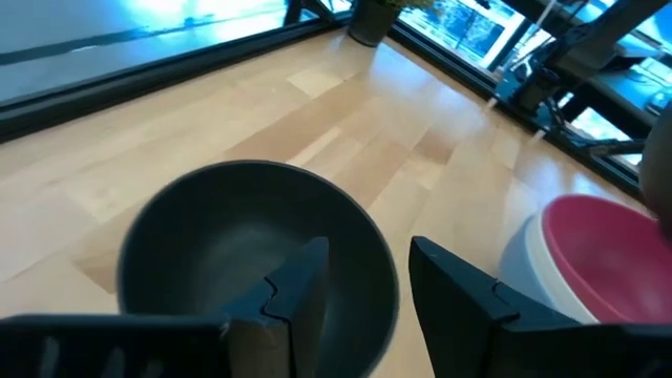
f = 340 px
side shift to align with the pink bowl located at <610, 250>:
Right by 258 millimeters.
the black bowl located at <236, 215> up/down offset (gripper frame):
Down by 42 millimeters.
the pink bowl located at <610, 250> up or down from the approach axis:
Down.
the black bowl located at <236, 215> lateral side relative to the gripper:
Left.
